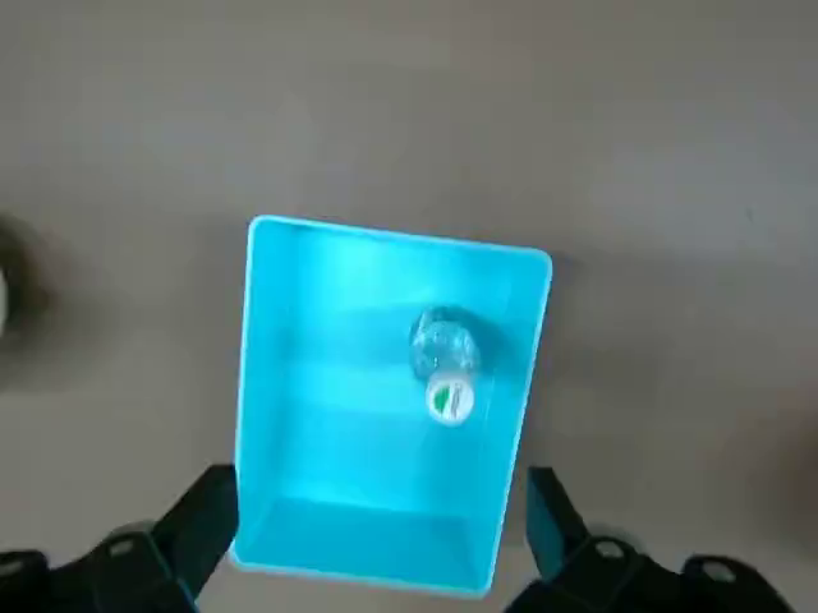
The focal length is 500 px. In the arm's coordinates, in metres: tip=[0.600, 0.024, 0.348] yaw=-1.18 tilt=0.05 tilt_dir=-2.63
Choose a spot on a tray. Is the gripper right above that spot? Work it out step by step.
Tray: pixel (271, 385)
Where the gripper would land: (406, 304)
Error right in the picture ~ -0.131 m
Error up in the picture ~ -0.075 m
Picture right, in the arm's axes = (cos(yaw), sin(yaw)) = (cos(-1.18), sin(-1.18)) = (0.381, -0.925)
Picture up, in the arm's axes = (-sin(yaw), cos(yaw)) = (0.925, 0.381)
Move = error right * picture right + error up * picture up = -0.131 * (0.381, -0.925) + (-0.075) * (0.925, 0.381) = (-0.119, 0.093) m
Target = tip + move = (0.600, 0.024) + (-0.119, 0.093) = (0.481, 0.117) m
Distance to move = sqrt((-0.119)**2 + 0.093**2) = 0.151 m
Lined up (within 0.02 m)? 0.151 >= 0.02, so no
